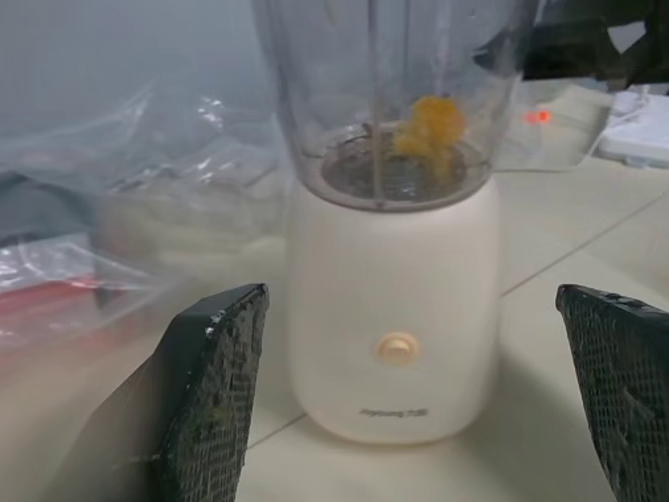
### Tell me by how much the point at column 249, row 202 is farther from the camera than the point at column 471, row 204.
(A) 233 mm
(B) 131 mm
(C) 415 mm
A

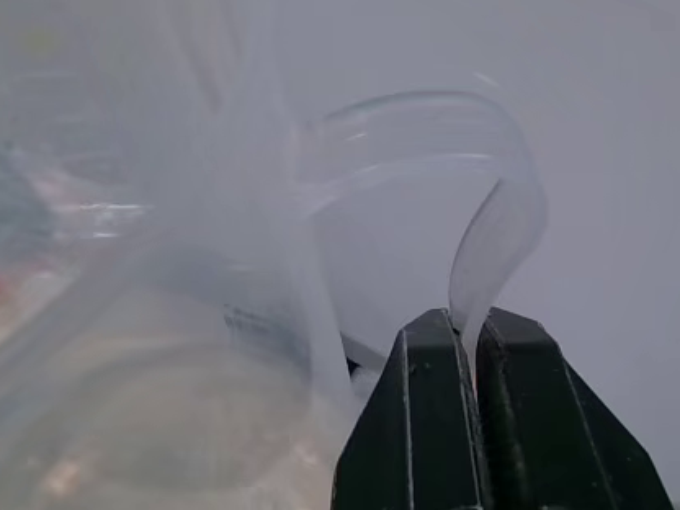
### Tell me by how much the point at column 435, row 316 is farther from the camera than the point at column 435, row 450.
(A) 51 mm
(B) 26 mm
B

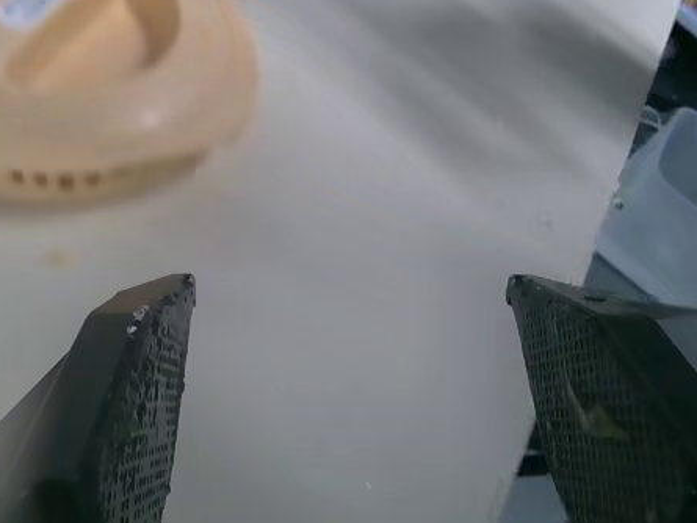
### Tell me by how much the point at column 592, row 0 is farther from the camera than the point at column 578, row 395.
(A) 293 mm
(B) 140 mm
A

